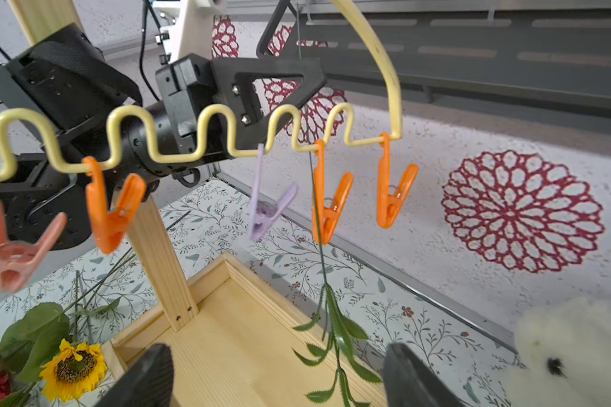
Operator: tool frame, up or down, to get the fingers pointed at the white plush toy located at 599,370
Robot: down
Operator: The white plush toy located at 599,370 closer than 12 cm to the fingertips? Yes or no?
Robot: no
